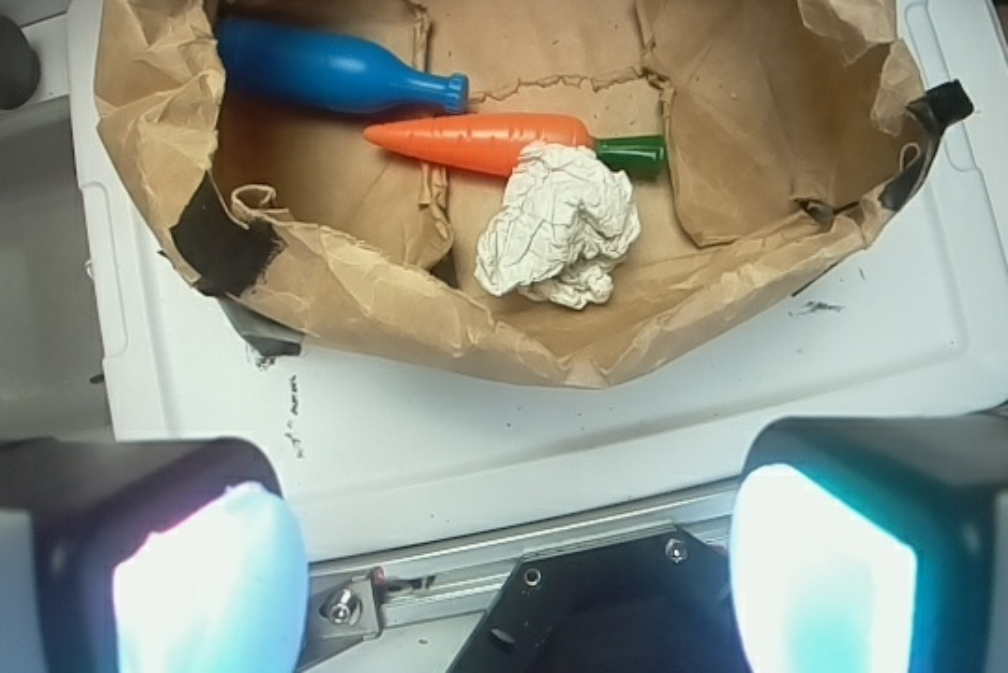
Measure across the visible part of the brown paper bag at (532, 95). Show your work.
Physical span: about 24.6 cm
Opposite edges: (97, 95), (921, 95)
Apparent span = 921 - 97 = 824 px
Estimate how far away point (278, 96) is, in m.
0.266
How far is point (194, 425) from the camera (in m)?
0.277
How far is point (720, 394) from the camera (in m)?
0.267
